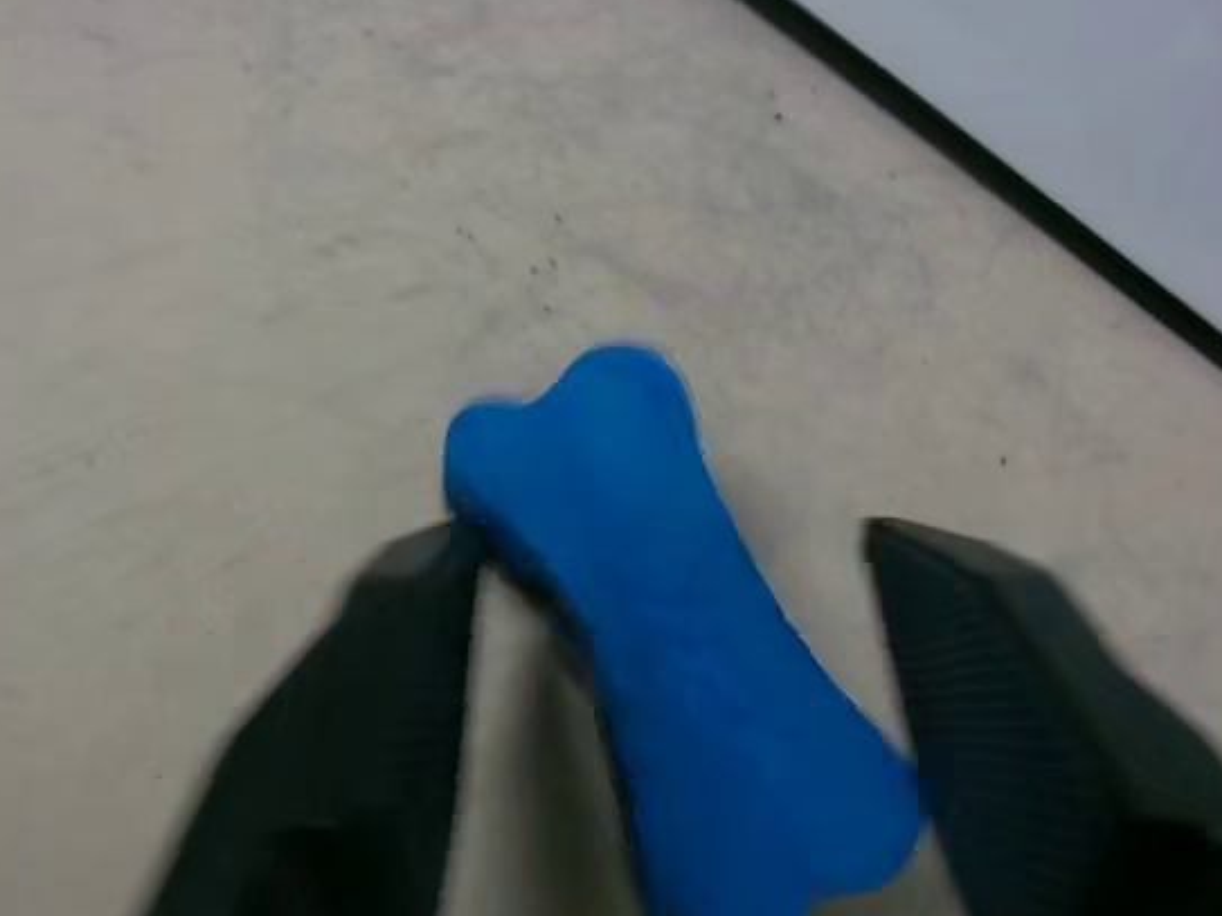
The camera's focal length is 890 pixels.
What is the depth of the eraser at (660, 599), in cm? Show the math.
Actual size ≈ 6.8 cm
Opposite edges: (555, 383), (810, 904)
Apparent size = √((810 − 555)² + (904 − 383)²) = 580 px
Distance from the camera = focal length × actual size ÷ apparent size = 890 × 6.8 ÷ 580 = 10.4 cm
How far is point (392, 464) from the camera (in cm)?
13.6
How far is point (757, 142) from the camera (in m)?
0.175
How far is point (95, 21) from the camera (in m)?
0.174
